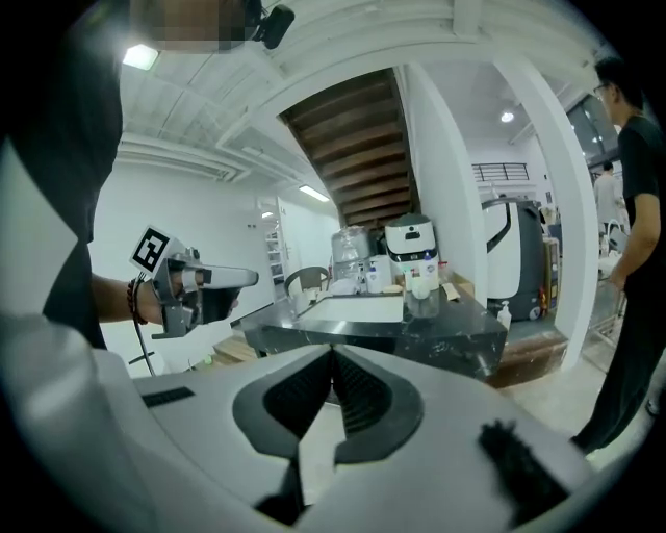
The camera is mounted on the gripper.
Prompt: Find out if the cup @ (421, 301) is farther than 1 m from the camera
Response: No

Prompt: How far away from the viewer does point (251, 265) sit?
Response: 2.39 m

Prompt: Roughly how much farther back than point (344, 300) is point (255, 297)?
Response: 1.55 m

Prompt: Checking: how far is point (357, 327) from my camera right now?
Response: 0.49 m

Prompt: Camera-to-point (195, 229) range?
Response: 1.61 m

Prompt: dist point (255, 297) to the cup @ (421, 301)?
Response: 2.46 m

